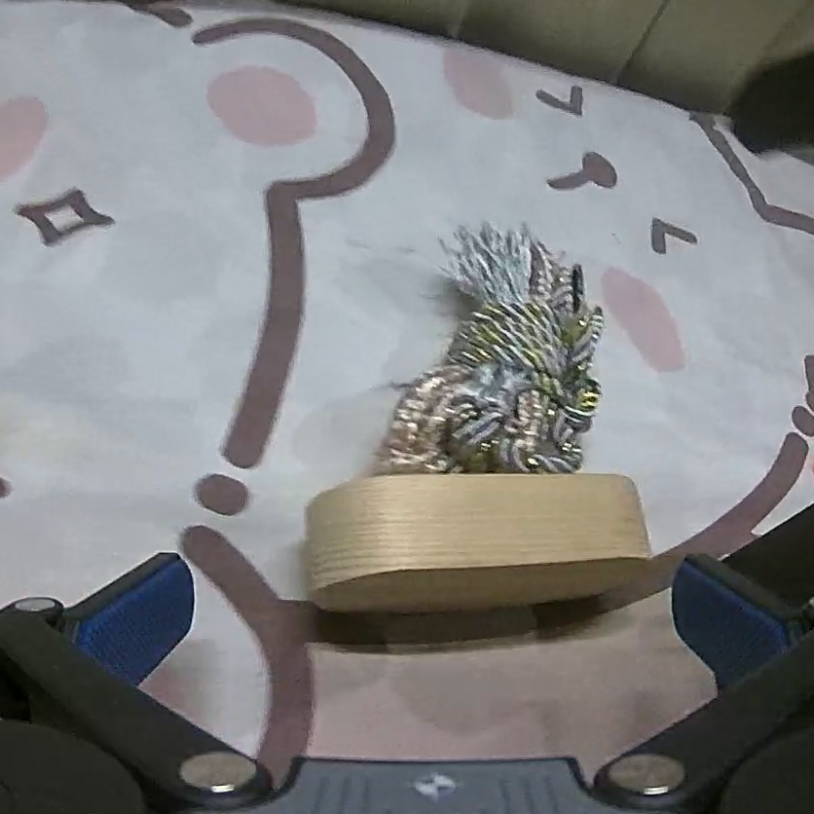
the oval wooden box at (388,543) max extent (centimetres): 8.6
the oval wooden box at (388,543) depth (centimetres): 16.0
